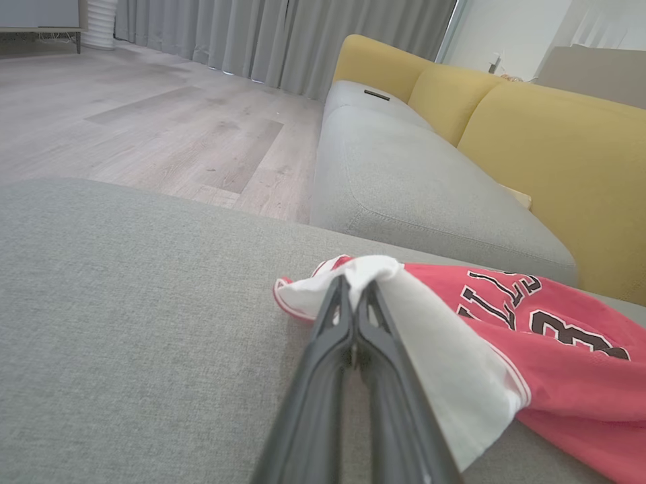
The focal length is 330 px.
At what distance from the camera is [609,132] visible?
2.411 feet

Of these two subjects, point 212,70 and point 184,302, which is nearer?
point 184,302

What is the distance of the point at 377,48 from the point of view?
2.54m

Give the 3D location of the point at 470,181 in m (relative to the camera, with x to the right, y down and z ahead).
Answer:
(0.381, -0.159, 0.830)

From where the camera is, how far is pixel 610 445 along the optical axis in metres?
0.19

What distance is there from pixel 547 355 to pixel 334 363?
17.8 centimetres

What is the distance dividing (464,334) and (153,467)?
14.9 centimetres

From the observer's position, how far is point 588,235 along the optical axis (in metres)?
0.71

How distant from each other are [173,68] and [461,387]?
3.36 m

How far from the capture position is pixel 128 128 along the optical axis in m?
1.49

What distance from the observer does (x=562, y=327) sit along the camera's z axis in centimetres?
29.0

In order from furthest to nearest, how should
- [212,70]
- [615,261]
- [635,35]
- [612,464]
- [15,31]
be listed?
[212,70], [15,31], [635,35], [615,261], [612,464]

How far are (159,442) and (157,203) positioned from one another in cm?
26.5

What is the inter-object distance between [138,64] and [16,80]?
45.06 inches

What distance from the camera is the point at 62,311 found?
0.21 m

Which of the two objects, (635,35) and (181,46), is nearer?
(635,35)

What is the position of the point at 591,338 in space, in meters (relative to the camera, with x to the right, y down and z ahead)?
(0.254, 0.091, 0.282)

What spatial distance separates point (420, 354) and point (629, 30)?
6.990 ft

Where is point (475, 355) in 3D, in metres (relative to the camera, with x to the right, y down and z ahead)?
(0.061, 0.046, 0.125)

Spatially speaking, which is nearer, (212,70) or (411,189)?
(411,189)

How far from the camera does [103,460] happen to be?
5.72 inches

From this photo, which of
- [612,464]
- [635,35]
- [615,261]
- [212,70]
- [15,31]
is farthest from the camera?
[212,70]

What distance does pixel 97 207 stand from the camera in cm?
32.2
